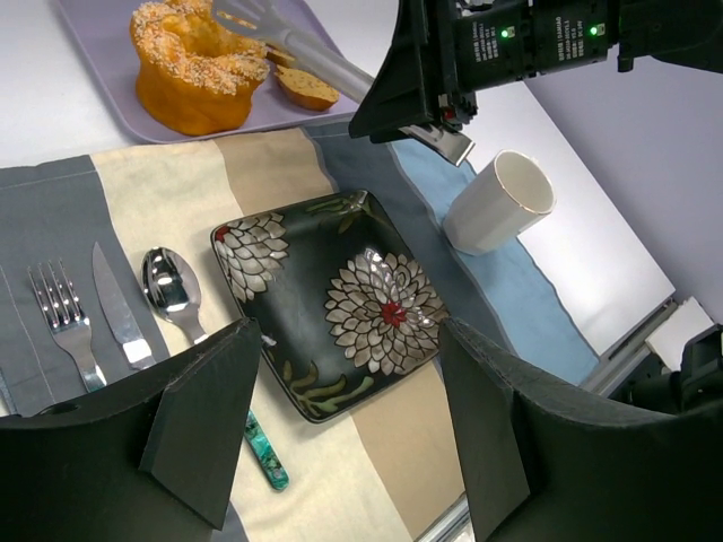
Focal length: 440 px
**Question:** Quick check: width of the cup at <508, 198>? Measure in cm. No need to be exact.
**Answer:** Close to 7 centimeters.

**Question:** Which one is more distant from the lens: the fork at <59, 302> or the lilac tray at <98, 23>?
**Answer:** The lilac tray, I'd say.

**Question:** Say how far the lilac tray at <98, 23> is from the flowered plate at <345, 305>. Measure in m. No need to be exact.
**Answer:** roughly 0.39 meters

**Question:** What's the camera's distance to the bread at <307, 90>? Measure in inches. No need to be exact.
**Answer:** Maybe 20 inches.

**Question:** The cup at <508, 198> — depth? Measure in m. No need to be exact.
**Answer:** Approximately 0.44 meters.

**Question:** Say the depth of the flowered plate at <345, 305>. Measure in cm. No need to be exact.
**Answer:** The camera is 42 centimeters from the flowered plate at <345, 305>.

